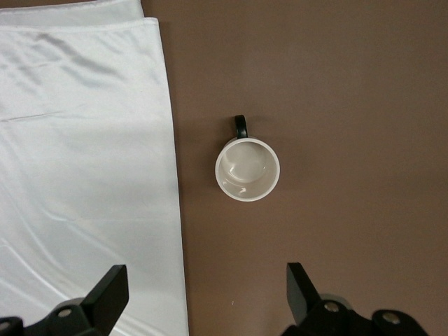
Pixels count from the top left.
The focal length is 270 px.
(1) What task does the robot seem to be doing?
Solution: It may be about to pick up the mug, though its gripper isn't touching it yet.
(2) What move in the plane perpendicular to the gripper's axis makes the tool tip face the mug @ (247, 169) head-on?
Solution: Shift it 5.3 centimeters to the right and 2.3 centimeters up.
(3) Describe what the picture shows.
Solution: A mug with a white inside and a black handle sits on a plain brown surface, with white cloth on the left and black gripper fingers at the bottom.
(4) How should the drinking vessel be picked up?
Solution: Gently, by the handle or rim.
